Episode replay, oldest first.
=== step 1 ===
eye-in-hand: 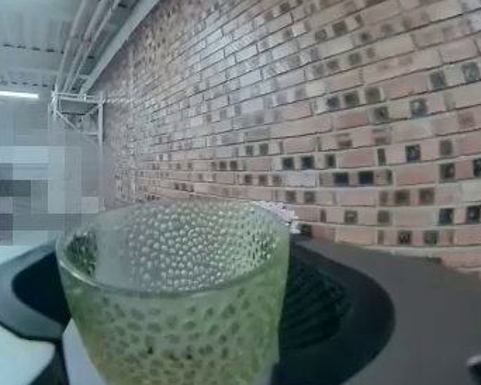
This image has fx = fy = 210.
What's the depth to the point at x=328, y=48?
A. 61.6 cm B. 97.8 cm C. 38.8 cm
A. 61.6 cm
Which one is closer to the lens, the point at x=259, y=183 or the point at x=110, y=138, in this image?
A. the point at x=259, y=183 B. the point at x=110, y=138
A. the point at x=259, y=183
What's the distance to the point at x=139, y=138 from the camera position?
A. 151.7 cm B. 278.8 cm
A. 151.7 cm
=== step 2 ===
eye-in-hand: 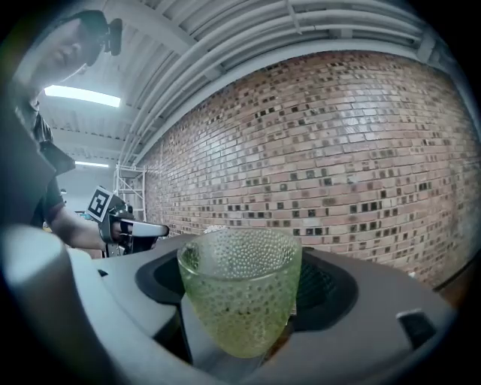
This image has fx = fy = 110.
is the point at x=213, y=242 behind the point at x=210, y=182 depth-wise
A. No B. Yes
A. No
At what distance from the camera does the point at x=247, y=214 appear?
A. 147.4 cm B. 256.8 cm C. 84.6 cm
C. 84.6 cm
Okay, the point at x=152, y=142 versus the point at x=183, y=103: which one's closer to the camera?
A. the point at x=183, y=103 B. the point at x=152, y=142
A. the point at x=183, y=103
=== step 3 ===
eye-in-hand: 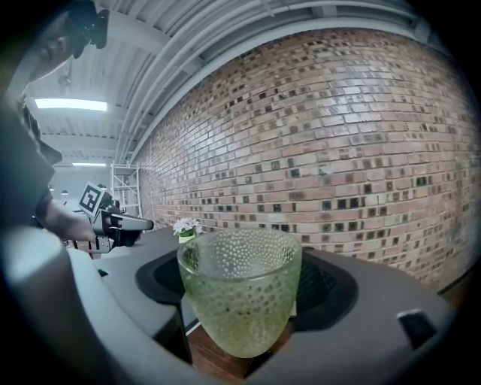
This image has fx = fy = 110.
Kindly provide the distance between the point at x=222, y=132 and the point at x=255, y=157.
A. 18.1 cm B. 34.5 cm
B. 34.5 cm
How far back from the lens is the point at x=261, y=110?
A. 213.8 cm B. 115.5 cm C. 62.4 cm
C. 62.4 cm
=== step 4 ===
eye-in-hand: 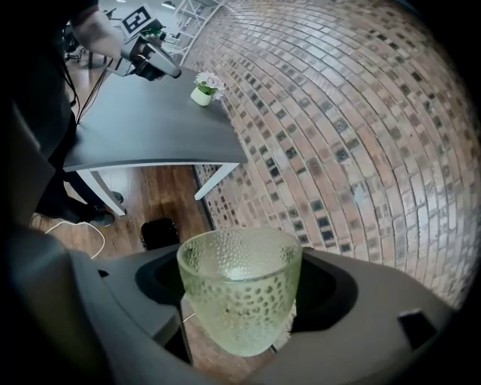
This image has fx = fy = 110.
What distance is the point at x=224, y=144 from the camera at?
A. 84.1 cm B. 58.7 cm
B. 58.7 cm
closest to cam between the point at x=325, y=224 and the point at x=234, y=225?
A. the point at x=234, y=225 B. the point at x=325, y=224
B. the point at x=325, y=224
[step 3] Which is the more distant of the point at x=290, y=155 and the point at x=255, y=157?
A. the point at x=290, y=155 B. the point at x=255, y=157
B. the point at x=255, y=157
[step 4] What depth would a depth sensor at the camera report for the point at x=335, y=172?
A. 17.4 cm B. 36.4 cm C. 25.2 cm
B. 36.4 cm
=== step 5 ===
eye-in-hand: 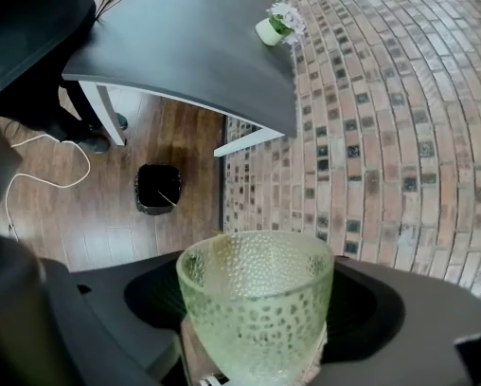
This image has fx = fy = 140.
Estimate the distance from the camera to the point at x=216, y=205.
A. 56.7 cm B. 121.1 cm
B. 121.1 cm
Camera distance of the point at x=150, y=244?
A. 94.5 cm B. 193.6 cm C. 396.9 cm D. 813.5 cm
A. 94.5 cm
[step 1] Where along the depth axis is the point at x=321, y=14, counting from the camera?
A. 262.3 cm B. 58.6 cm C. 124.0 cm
B. 58.6 cm
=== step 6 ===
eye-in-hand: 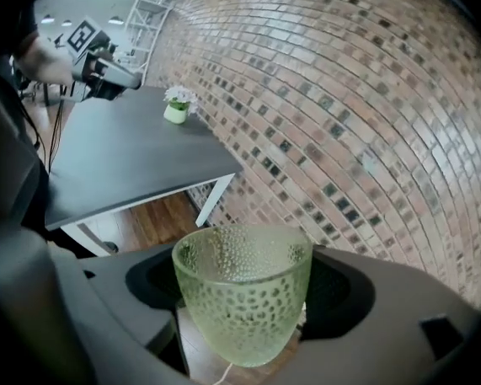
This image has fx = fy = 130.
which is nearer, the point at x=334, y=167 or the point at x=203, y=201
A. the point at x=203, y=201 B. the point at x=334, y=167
B. the point at x=334, y=167
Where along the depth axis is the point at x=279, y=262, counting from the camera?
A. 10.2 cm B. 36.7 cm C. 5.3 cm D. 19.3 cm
A. 10.2 cm
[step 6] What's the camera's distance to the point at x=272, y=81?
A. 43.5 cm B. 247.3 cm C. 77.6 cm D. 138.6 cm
A. 43.5 cm
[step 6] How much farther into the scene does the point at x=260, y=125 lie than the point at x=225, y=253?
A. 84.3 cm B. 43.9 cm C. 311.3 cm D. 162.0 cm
B. 43.9 cm
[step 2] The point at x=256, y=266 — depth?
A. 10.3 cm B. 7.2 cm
A. 10.3 cm
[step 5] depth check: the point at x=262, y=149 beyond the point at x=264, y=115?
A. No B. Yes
B. Yes
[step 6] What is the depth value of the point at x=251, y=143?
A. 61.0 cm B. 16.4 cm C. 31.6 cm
A. 61.0 cm
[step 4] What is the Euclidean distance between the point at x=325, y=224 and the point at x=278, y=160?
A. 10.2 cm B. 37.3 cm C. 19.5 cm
B. 37.3 cm
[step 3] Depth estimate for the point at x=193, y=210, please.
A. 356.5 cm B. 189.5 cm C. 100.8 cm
C. 100.8 cm
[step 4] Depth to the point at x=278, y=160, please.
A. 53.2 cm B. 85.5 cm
A. 53.2 cm
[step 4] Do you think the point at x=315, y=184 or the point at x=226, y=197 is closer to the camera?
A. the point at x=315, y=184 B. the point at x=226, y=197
A. the point at x=315, y=184
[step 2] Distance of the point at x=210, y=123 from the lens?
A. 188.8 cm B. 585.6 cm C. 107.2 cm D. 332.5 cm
C. 107.2 cm
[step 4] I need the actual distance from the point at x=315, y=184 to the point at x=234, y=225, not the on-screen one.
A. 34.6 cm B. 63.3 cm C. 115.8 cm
B. 63.3 cm
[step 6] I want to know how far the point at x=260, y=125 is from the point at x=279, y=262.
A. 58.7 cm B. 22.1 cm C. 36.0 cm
A. 58.7 cm
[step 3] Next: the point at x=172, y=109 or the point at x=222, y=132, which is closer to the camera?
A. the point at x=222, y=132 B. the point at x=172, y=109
A. the point at x=222, y=132
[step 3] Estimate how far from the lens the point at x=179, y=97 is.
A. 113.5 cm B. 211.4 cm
A. 113.5 cm
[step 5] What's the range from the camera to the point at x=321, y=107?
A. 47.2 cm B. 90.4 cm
A. 47.2 cm
